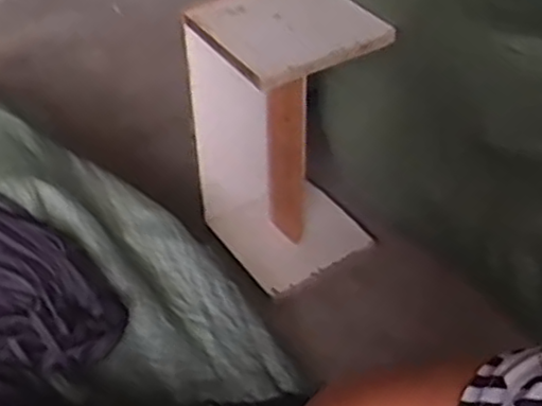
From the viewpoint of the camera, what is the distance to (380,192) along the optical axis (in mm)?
1170

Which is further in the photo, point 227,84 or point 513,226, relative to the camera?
point 227,84

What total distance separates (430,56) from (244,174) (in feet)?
1.31

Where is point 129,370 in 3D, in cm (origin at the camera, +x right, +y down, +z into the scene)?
(-18.1, 21.6, 93.5)

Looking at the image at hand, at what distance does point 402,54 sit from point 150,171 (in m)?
0.78

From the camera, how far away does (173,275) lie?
98.4 centimetres

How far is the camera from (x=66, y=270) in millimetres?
776

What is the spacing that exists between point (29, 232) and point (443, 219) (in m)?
0.59

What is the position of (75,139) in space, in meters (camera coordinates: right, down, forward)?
(-0.424, -0.138, 1.572)

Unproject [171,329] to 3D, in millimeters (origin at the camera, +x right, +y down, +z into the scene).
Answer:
(-128, 162, 933)

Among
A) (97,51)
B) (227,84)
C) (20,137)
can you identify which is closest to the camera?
(20,137)

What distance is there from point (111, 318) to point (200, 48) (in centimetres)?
43.1

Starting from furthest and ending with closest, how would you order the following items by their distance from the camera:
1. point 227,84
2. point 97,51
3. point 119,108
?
point 97,51
point 119,108
point 227,84

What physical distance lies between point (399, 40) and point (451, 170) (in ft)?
0.62

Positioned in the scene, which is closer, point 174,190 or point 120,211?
point 120,211

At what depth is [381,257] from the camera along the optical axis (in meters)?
1.21

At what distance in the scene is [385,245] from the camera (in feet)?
4.03

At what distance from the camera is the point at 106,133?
5.189 feet

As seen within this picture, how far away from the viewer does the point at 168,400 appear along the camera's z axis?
94.3 cm

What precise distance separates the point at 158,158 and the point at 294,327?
0.63 metres

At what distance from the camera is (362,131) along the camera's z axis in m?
1.14

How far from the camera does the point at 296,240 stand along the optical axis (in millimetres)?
1213
